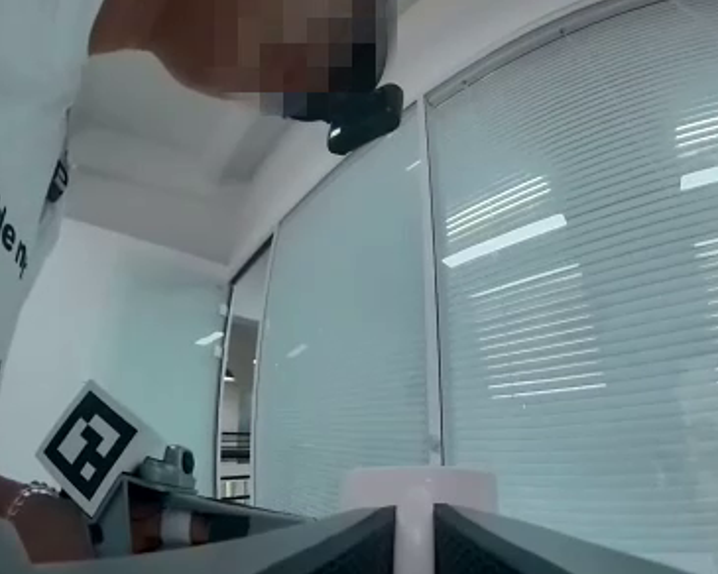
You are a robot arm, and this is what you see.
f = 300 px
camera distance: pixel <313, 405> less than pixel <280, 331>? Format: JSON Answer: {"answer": true}
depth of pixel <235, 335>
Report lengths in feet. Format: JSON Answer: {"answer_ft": 8.9}
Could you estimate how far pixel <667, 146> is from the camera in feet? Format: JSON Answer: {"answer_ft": 1.4}
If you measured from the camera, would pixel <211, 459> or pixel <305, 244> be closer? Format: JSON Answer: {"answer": "pixel <305, 244>"}
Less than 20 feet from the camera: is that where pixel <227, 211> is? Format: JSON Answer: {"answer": true}
